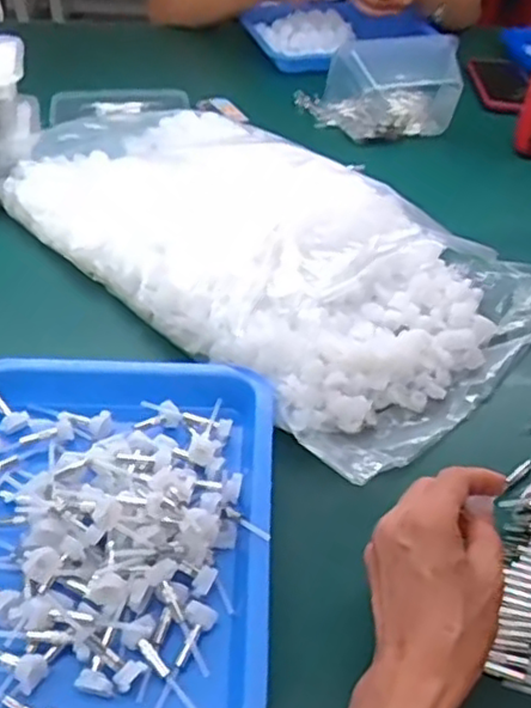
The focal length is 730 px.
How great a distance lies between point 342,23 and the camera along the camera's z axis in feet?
3.868

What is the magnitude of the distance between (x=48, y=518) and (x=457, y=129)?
0.779 meters

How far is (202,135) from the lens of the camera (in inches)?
33.85

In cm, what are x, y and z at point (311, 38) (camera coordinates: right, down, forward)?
(7.5, -50.6, 119.1)

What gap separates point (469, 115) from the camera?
1022 millimetres

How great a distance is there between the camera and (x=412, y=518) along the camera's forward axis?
0.357 meters

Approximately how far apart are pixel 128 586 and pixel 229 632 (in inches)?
2.47

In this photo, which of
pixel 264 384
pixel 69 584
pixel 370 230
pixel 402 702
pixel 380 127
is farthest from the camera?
pixel 380 127

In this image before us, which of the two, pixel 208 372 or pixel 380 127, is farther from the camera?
pixel 380 127

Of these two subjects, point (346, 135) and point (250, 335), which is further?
point (346, 135)

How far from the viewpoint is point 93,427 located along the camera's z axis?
1.702 feet

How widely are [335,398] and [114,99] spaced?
26.08 inches

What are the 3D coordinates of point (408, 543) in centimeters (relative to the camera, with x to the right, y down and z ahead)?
(7.1, 9.4, 35.1)

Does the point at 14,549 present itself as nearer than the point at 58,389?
Yes

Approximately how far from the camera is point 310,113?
981 mm

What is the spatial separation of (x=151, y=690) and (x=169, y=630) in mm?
32

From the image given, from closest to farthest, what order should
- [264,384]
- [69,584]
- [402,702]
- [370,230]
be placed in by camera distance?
[402,702] → [69,584] → [264,384] → [370,230]

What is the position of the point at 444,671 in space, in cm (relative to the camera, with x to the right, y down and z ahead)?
(8.1, 14.4, 31.7)

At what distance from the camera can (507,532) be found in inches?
18.24

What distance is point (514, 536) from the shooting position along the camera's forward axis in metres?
0.461

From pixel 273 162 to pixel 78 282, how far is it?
237 millimetres

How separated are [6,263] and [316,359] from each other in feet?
1.210

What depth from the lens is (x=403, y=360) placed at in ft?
1.850
